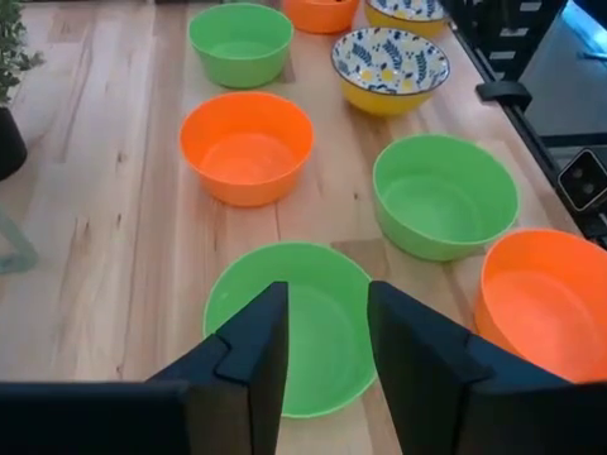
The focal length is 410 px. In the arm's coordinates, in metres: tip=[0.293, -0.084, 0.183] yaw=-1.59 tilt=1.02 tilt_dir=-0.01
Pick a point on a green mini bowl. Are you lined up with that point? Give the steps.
Green mini bowl: at (447, 194)
Where the gripper would land if lowered vertically: (313, 450)
Offset right in the picture ≈ 0.132 m
Offset up in the picture ≈ 0.218 m
Picture right, in the arm's axes = (cos(yaw), sin(yaw)) = (cos(-1.59), sin(-1.59)) = (-0.019, -1.000)
Picture up, in the arm's axes = (-sin(yaw), cos(yaw)) = (1.000, -0.019)
Move = offset right * picture right + offset up * picture up = 0.132 * (-0.019, -1.000) + 0.218 * (1.000, -0.019) = (0.215, -0.136) m
New position = tip + move = (0.293, -0.084) + (0.215, -0.136) = (0.508, -0.220) m
Length of the move = sqrt(0.215^2 + (-0.136)^2) = 0.254 m
Lined up (within 0.02 m)? 0.254 >= 0.02, so no
